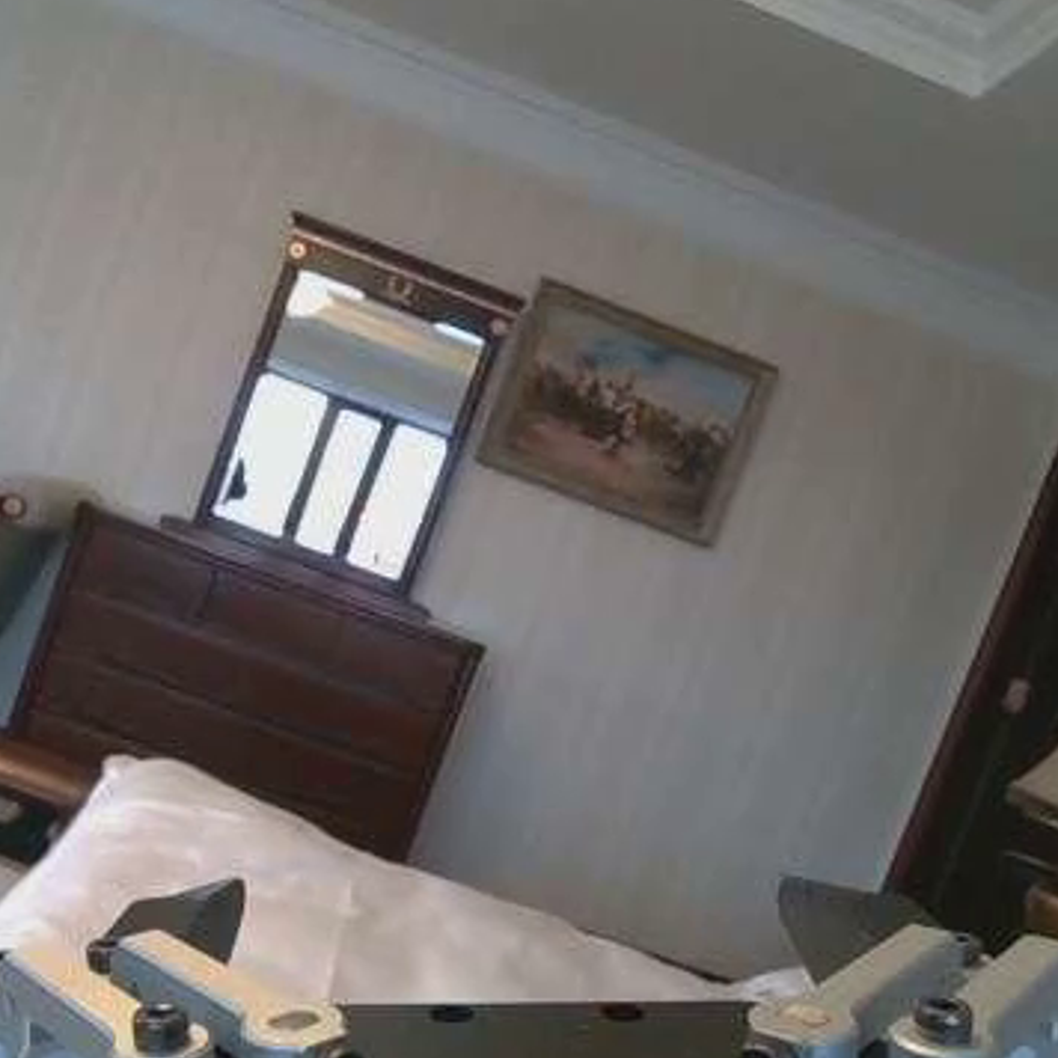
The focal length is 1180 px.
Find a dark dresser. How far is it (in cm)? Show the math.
Location: (316, 693)
Edges: (47, 615), (443, 745)
Size in the image = √((443 − 47)² + (745 − 615)²) = 417 px
Physical size ≈ 113.0 cm
Depth = focal length × physical size / size in the image = 1180 × 113.0 / 417 = 319.8 cm
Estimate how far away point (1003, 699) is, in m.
3.716
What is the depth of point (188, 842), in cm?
145.0
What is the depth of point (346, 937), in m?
1.319
